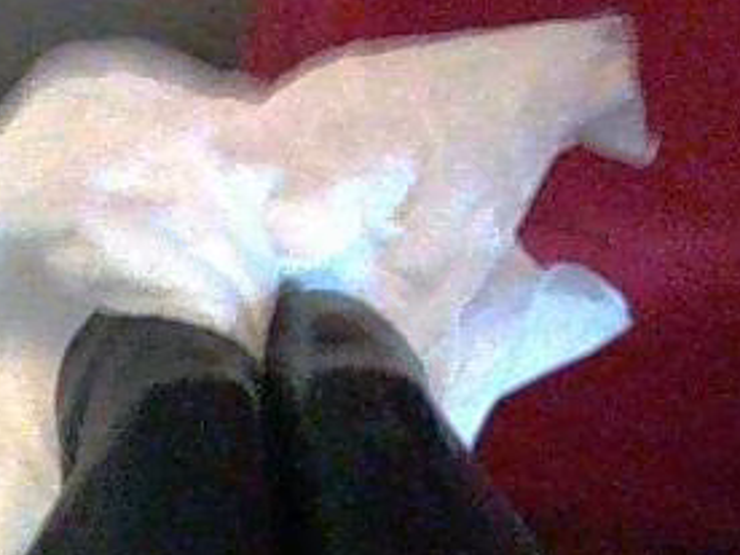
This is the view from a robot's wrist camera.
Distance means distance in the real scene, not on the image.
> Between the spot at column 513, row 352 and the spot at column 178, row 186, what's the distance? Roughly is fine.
roughly 51mm
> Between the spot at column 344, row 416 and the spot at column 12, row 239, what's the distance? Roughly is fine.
roughly 46mm
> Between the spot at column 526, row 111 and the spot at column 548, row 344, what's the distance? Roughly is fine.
roughly 32mm
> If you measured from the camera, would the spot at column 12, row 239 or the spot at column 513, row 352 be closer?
The spot at column 12, row 239, by the look of it.
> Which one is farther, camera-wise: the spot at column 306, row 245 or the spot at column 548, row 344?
The spot at column 548, row 344 is deeper.
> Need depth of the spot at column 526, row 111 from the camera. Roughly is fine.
116mm or so.
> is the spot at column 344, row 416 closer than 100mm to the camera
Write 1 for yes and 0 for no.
1
